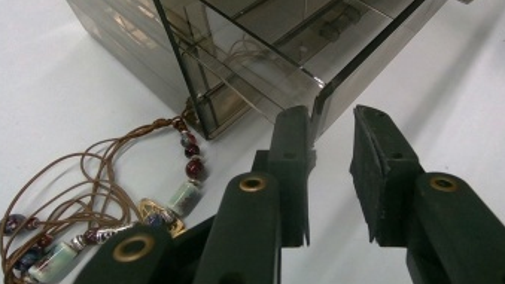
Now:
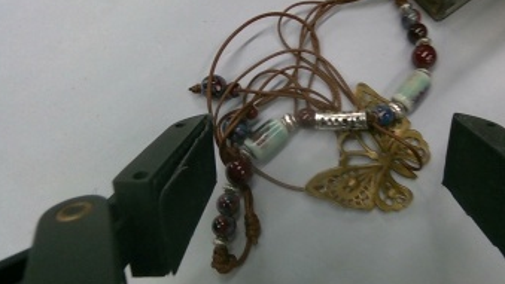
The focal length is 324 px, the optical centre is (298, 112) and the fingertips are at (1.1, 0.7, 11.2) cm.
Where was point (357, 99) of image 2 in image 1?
[139, 212]
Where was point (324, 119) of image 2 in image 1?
[103, 235]
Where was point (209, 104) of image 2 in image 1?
[1, 242]
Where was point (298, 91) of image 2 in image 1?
[89, 215]
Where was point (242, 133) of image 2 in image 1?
[30, 261]
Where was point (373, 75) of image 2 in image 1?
[158, 190]
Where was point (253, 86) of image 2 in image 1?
[52, 218]
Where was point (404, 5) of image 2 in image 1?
[183, 131]
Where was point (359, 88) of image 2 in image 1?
[142, 203]
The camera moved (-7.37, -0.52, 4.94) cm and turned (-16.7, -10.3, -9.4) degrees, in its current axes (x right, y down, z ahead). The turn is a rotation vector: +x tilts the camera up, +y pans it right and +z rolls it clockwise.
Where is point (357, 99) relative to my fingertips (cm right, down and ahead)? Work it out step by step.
In image 1: (139, 212)
Lens distortion: small
Corrected for the turn = (139, 212) rotated by (16.7, 10.3, 9.4) degrees = (205, 92)
Disparity in x = 205 - 357 = -152 px
Pixels from centre = 205 - 298 = -93 px
Depth = (focal length * move right - pixels from centre * move ahead) / disparity = (324 * (-7.37) - (-93) * 4.94) / (-152) = (-2387.88 - (-459.42)) / (-152) = -1928.46 / (-152) = 12.7 cm
Right of the camera = (x - centre x) * depth / focal length = (357 - 298) * 12.7 / 324 = 2.3 cm
Down from the camera = (y - centre y) * depth / focal length = (99 - 112) * 12.7 / 324 = -0.5 cm
From the fingertips = (right, down, depth) - fingertips = (2.3, -0.5, 12.7) - (1.1, 0.7, 11.2) = (1.2, -1.2, 1.5) cm
Between the fingers? no
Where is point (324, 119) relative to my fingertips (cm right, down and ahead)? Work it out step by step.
In image 1: (103, 235)
Lens distortion: small
Corrected for the turn = (103, 235) rotated by (16.7, 10.3, 9.4) degrees = (175, 105)
Disparity in x = 175 - 324 = -149 px
Pixels from centre = 175 - 298 = -123 px
Depth = (focal length * move right - pixels from centre * move ahead) / disparity = (324 * (-7.37) - (-123) * 4.94) / (-149) = (-2387.88 - (-607.62)) / (-149) = -1780.26 / (-149) = 11.9 cm
Right of the camera = (x - centre x) * depth / focal length = (324 - 298) * 11.9 / 324 = 1.0 cm
Down from the camera = (y - centre y) * depth / focal length = (119 - 112) * 11.9 / 324 = 0.3 cm
From the fingertips = (right, down, depth) - fingertips = (1.0, 0.3, 11.9) - (1.1, 0.7, 11.2) = (-0.1, -0.4, 0.7) cm
Between the fingers? maybe
